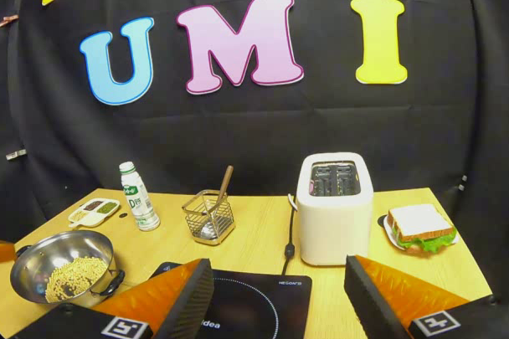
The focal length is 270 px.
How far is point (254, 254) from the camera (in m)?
0.495
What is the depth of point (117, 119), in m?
0.835
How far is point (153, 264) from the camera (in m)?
0.474
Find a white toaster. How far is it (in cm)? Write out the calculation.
Location: (333, 208)
Endpoints: (296, 209), (372, 209)
Size in the image = 372 - 296 = 76 px
Real size: about 11.4 cm
Distance from the camera = focal length * real size / size in the image = 270 * 11.4 / 76 = 40.5 cm
